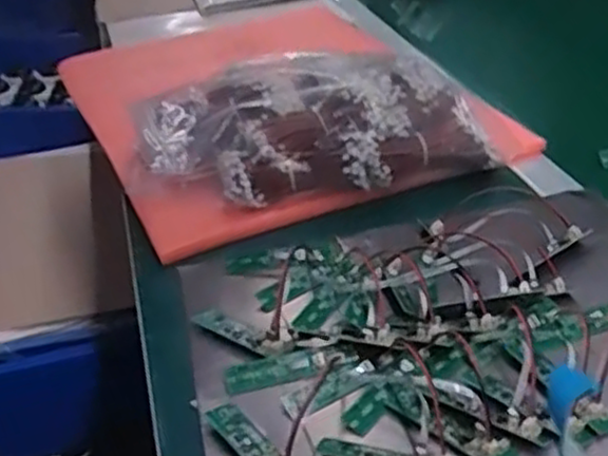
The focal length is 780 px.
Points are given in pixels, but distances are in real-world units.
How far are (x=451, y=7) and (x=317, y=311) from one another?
87.6 cm

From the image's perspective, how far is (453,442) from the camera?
43.3cm

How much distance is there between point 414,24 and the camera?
129.1 cm

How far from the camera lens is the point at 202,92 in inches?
28.19

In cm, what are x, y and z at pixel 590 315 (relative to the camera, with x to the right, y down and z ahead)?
(19.6, 5.9, 52.3)

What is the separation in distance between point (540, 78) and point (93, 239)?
2.477 ft

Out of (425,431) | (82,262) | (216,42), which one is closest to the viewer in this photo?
(425,431)

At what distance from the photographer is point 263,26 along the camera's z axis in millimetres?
1099

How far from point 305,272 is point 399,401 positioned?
14.3 centimetres

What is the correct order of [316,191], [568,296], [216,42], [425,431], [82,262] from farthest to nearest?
[82,262] > [216,42] > [316,191] > [568,296] > [425,431]

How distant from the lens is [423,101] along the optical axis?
705mm

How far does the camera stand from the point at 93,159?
3.807 feet

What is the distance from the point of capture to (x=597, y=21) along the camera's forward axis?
1214 millimetres

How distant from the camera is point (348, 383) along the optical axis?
48.6 centimetres

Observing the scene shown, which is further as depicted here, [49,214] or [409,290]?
[49,214]

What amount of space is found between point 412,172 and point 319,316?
191 mm

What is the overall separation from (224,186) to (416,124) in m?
0.180

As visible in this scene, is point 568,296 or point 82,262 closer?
point 568,296

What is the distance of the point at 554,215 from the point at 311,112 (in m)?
0.218

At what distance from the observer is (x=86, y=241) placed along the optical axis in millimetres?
1191

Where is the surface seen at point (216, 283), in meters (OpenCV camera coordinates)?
(-0.065, 0.042, 0.593)

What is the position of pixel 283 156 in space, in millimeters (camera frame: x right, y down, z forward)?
(-17, -60, 655)

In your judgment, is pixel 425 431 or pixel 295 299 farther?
pixel 295 299
